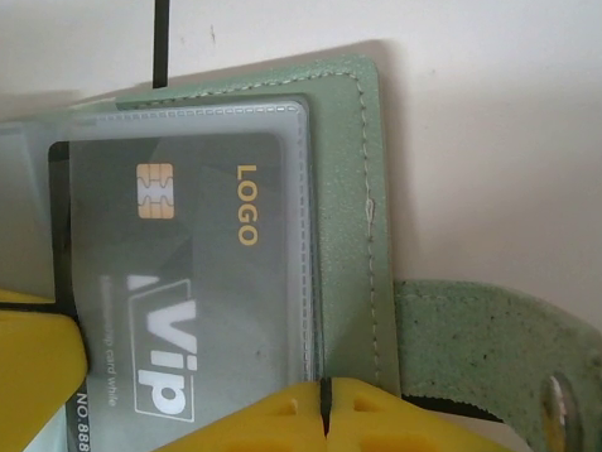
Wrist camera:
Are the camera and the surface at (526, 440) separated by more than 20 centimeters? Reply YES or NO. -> NO
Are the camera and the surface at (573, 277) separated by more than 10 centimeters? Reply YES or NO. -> NO
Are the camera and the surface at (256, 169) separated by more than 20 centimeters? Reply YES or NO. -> NO
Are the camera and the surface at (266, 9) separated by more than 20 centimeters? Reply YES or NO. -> NO
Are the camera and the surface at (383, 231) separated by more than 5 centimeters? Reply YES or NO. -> YES
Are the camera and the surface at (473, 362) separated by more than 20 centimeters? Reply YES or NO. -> NO
